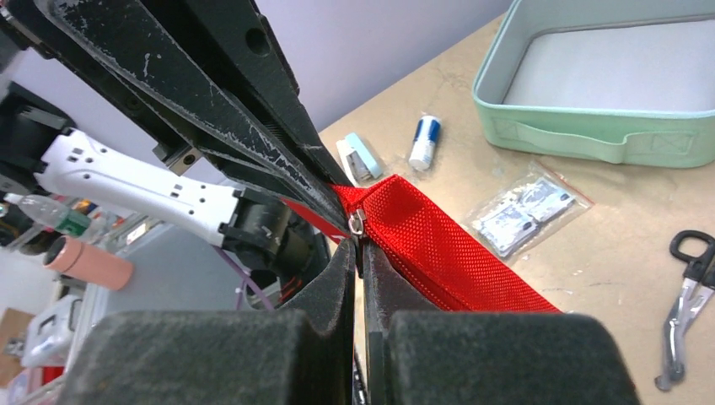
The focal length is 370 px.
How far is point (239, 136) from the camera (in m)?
0.133
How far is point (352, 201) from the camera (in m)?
0.139
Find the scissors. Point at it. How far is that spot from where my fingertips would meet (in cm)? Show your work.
Where the fingertips would meet: at (360, 245), depth ~ 15.0 cm
Scissors: at (691, 299), depth ~ 31.3 cm
Forward = object depth - fingertip depth = 31.3 - 15.0 = 16.3 cm
Right of the fingertips ~ 28.5 cm
Down from the fingertips ~ 6.4 cm
Total distance = sqrt(forward**2 + right**2 + down**2) = sqrt(16.3**2 + 28.5**2 + 6.4**2) = 33.4 cm
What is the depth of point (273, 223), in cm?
44.5
